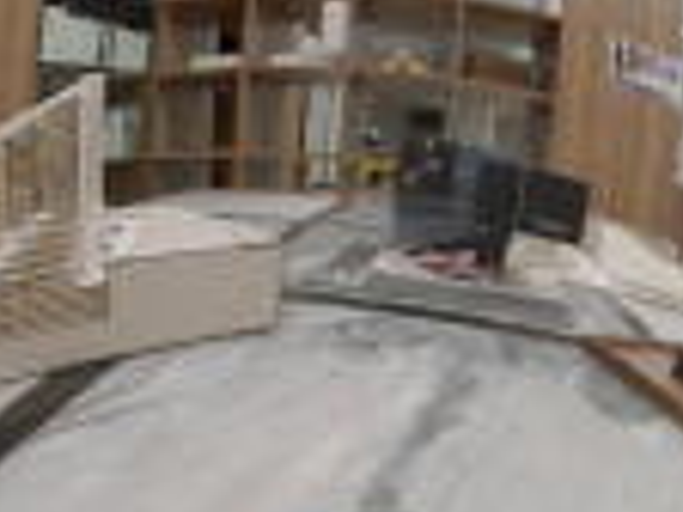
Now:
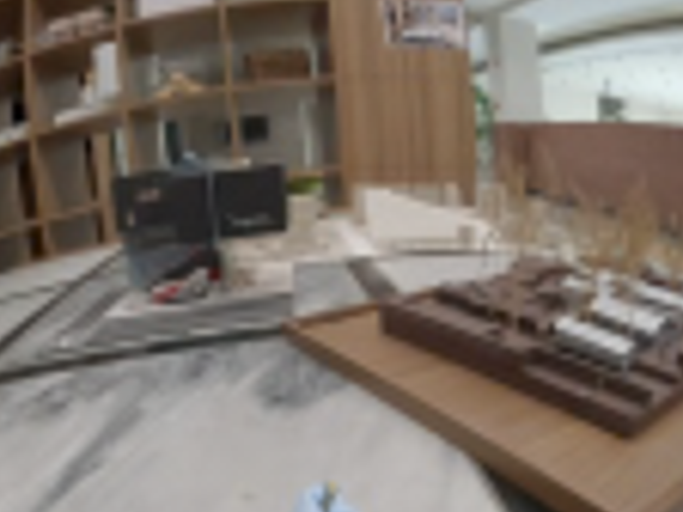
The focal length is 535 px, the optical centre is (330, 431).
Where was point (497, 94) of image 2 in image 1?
[681, 155]
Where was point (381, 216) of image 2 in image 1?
[617, 254]
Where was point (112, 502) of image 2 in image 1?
[493, 466]
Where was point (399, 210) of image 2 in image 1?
[633, 253]
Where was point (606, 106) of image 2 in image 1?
out of view
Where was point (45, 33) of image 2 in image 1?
out of view
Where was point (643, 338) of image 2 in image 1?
out of view
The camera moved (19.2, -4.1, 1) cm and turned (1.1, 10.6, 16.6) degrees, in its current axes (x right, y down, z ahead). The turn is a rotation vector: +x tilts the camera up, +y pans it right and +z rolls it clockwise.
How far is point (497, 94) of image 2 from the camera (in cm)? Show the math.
Match in image 1: (681, 155)
Lens distortion: too large to triangulate
Depth ≈ 578.9 cm
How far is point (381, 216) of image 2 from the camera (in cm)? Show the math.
Match in image 1: (617, 254)
Lens distortion: too large to triangulate
Depth ≈ 108.7 cm
